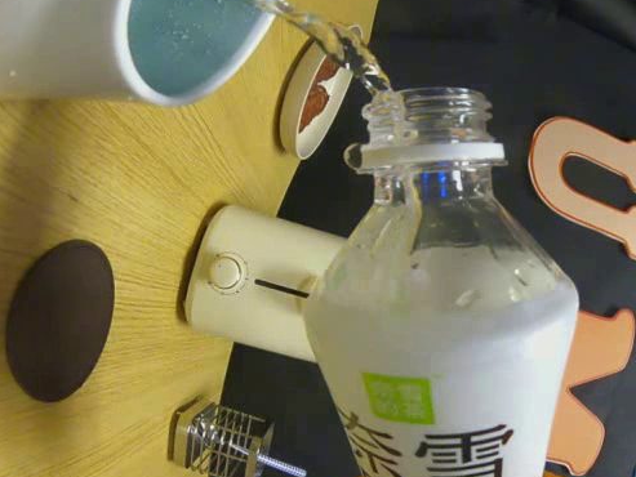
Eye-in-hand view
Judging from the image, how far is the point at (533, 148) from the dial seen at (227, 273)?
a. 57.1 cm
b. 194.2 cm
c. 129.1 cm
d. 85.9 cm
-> a.
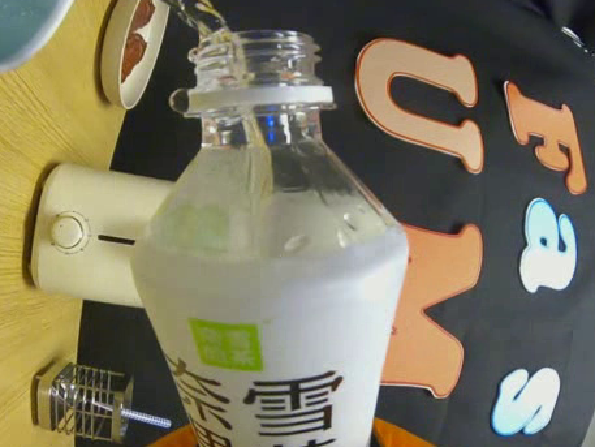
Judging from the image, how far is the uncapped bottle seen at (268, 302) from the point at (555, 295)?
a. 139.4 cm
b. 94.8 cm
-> b.
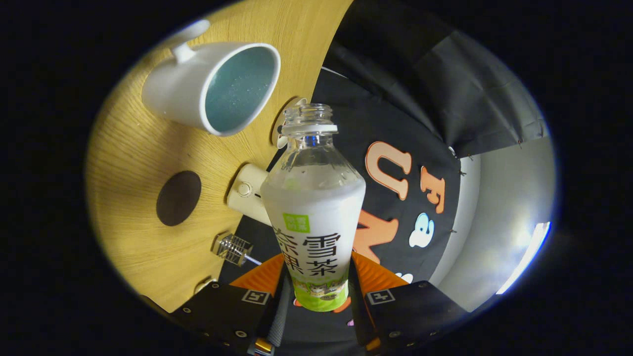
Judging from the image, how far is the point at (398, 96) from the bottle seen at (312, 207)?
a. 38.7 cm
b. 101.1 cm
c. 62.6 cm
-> b.
